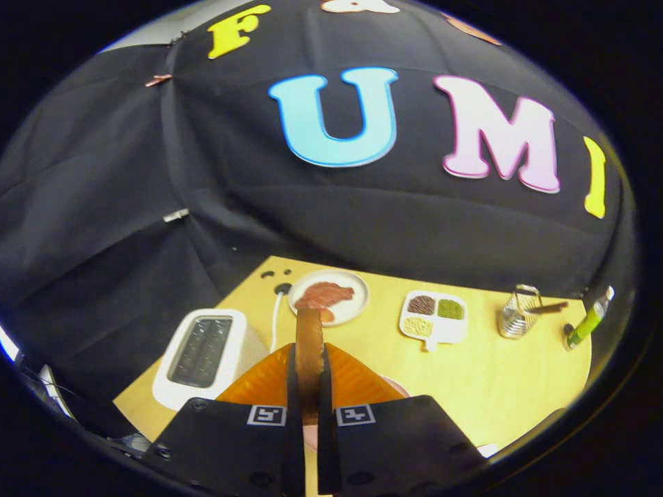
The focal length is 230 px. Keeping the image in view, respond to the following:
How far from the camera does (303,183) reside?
0.60 meters

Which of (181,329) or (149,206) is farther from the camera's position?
(149,206)

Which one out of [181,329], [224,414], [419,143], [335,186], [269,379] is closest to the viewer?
[224,414]

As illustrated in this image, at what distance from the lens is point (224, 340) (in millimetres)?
263

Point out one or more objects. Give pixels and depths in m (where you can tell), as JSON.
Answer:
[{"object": "green bottle", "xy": [589, 321]}, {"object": "round white plate", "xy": [358, 299], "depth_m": 0.534}, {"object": "yellow table", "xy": [485, 373], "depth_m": 0.294}, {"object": "white divided dish", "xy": [434, 316], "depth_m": 0.442}, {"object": "small wire holder", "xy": [516, 314]}, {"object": "white toaster", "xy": [207, 355], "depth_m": 0.235}]

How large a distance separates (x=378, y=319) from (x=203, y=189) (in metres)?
0.77

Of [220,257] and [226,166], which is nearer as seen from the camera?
[226,166]

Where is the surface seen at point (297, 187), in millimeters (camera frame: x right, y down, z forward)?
(-93, -197, 609)

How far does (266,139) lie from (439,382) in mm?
771

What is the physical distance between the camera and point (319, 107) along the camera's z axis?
0.44 metres

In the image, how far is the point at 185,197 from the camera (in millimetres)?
728

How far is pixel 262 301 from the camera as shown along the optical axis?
565mm

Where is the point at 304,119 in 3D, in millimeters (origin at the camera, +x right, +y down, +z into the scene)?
(-60, -371, 474)

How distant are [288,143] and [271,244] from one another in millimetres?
413

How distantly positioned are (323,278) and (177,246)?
1.938 feet

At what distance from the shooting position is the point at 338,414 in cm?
5.8

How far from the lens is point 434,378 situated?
319 millimetres

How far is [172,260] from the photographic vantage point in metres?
0.71
